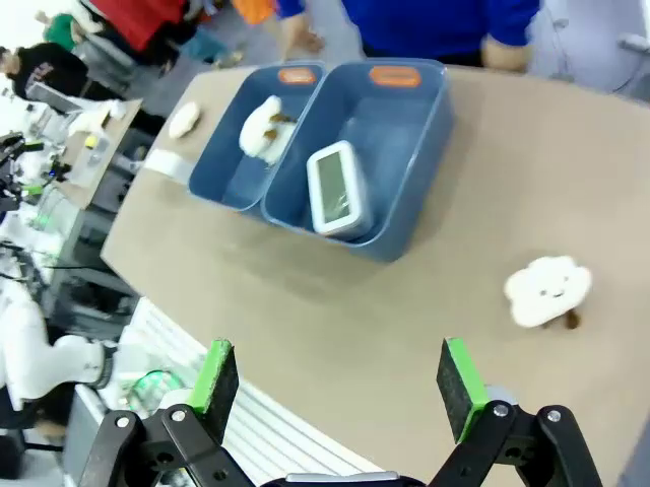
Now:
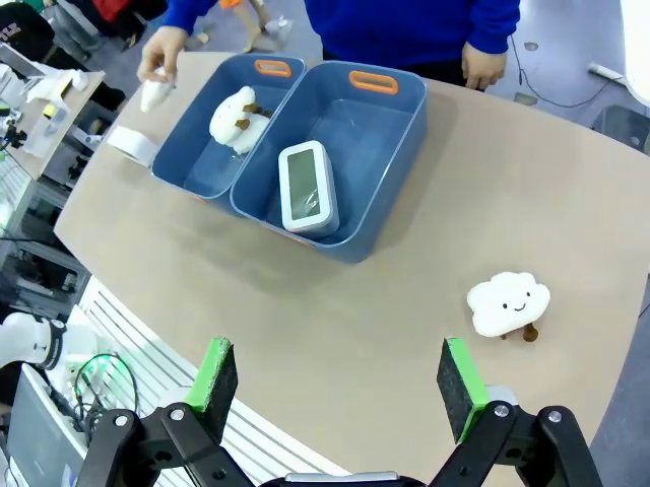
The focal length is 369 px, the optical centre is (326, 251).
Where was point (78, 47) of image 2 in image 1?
[114, 78]
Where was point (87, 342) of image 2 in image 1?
[139, 360]
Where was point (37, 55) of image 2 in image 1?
[72, 90]
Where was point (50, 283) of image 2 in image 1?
[107, 307]
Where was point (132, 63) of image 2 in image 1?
[170, 88]
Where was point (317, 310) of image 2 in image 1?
[355, 312]
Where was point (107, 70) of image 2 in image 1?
[145, 97]
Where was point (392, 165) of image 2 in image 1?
[417, 159]
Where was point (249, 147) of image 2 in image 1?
[278, 156]
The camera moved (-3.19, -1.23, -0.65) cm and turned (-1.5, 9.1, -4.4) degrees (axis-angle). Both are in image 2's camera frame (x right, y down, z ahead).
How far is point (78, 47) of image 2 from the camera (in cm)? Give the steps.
Same point in image 1: (114, 78)
Lens distortion: too large to triangulate
Depth by eye ≈ 319.7 cm
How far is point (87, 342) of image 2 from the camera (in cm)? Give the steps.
Same point in image 1: (139, 360)
Lens distortion: too large to triangulate
Depth by eye ≈ 76.8 cm
